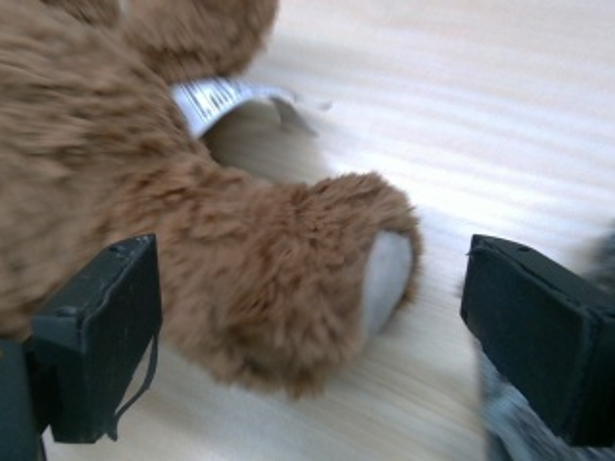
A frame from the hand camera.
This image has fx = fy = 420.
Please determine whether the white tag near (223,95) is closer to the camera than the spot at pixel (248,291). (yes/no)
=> no
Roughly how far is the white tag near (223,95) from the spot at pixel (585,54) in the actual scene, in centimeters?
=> 17.9 centimeters
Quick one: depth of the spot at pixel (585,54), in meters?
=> 0.216 meters
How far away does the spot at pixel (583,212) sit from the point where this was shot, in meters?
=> 0.186 meters
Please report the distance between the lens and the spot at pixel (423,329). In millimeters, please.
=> 174 millimeters
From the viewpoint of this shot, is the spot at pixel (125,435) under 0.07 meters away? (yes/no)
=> no
